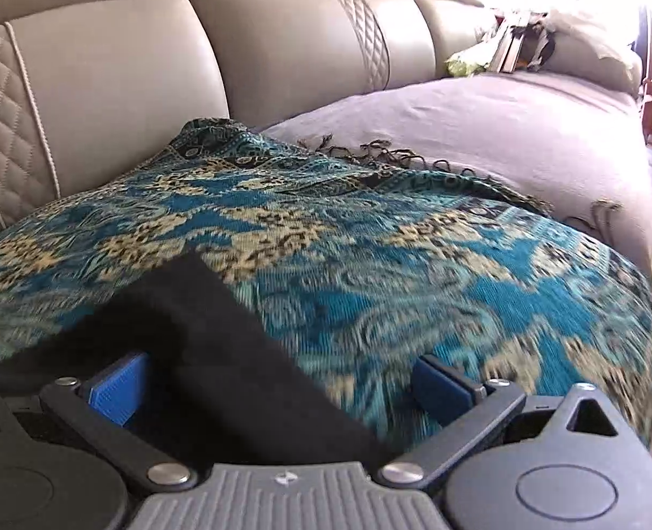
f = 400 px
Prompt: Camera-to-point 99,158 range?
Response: ~394 millimetres.

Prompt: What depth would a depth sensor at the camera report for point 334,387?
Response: ~143 millimetres.

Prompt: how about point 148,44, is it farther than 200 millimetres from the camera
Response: Yes.

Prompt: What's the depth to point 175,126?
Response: ~462 millimetres.

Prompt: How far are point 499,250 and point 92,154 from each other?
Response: ~416 millimetres.

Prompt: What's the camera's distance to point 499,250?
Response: ~231 millimetres.

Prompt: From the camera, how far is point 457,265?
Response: ~213 millimetres.

